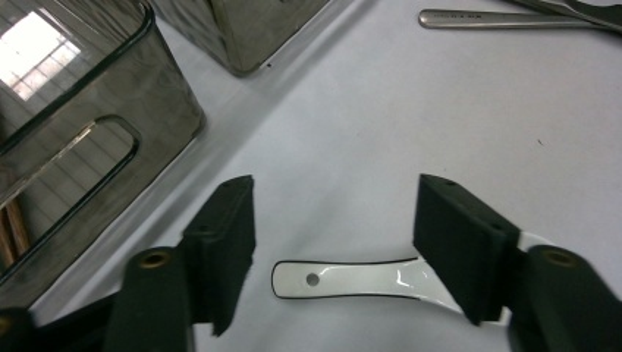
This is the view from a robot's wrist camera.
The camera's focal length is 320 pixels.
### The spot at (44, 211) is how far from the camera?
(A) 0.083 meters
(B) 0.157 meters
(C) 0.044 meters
B

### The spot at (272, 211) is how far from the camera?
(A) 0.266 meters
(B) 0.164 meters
B

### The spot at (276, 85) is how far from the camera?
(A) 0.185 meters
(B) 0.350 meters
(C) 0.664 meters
A

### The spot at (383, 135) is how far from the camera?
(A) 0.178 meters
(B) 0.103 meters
A

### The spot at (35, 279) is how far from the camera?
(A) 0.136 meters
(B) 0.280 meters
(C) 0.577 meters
A

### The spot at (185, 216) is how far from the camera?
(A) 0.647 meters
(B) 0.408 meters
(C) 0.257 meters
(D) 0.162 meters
D

